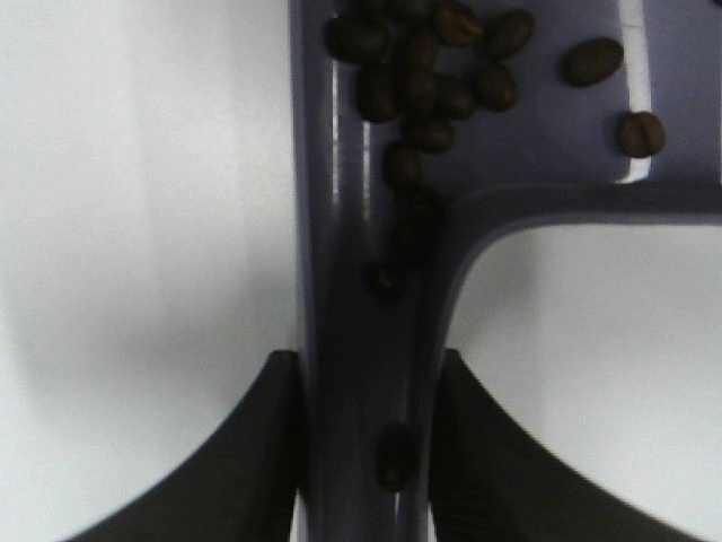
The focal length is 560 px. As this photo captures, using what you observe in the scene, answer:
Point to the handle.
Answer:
(361,340)

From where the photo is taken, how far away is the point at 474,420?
0.088 meters

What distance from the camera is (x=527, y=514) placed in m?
0.064

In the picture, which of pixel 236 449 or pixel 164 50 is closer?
pixel 236 449

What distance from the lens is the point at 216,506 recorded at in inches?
2.63

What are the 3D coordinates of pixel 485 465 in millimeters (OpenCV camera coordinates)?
(17, 30, 76)

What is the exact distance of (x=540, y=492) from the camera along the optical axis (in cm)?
6.9

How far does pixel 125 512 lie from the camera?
0.066m

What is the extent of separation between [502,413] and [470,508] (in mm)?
18

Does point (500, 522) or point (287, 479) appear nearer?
point (500, 522)

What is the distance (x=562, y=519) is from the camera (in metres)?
0.063

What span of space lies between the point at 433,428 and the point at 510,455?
25mm

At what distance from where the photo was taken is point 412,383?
0.396 ft

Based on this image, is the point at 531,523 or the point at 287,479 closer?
the point at 531,523

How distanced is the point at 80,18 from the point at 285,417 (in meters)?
0.090

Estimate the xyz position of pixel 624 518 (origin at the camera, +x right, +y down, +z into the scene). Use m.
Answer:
(0.030, 0.031, 0.063)

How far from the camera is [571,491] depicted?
0.229 ft
